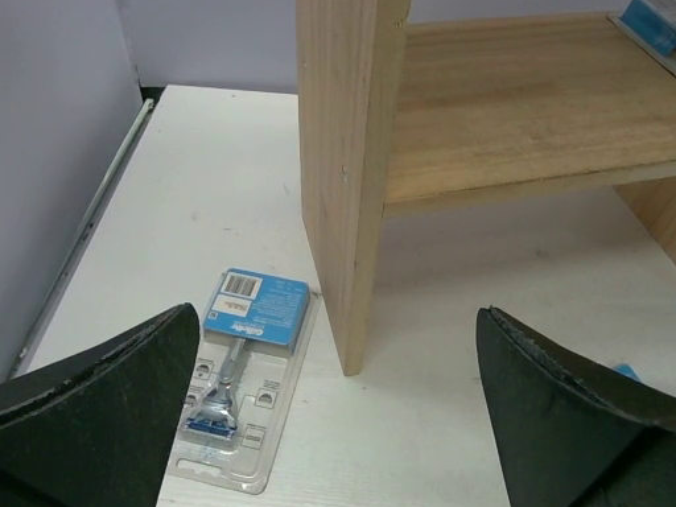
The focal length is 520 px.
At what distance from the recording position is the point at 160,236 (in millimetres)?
553

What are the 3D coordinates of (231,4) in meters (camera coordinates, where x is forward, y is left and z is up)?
(0.637, 0.130, 0.304)

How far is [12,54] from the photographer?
1.524 feet

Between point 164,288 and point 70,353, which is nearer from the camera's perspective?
point 70,353

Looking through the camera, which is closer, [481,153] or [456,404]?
[481,153]

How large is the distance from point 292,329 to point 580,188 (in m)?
0.268

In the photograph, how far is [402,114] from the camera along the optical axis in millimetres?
348

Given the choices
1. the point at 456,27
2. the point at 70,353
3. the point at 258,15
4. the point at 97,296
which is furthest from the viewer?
the point at 258,15

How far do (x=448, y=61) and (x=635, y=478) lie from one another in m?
0.375

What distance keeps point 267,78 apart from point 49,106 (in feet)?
0.932

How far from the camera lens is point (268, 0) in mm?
630

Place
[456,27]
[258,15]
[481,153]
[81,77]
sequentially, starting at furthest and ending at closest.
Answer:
[258,15] > [81,77] > [456,27] > [481,153]

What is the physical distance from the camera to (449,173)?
312 millimetres

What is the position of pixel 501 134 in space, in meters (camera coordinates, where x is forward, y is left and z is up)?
(0.338, -0.107, 0.079)

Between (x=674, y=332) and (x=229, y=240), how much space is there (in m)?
0.458

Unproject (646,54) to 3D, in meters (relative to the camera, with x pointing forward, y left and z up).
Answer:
(0.415, -0.254, 0.164)

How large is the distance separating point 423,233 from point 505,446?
1.498ft

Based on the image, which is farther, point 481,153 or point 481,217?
point 481,217

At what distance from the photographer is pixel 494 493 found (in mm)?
398

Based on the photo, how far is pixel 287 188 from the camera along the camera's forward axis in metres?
0.606

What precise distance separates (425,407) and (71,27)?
20.70 inches

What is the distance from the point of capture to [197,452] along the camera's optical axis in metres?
0.412

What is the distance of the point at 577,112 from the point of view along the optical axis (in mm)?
356
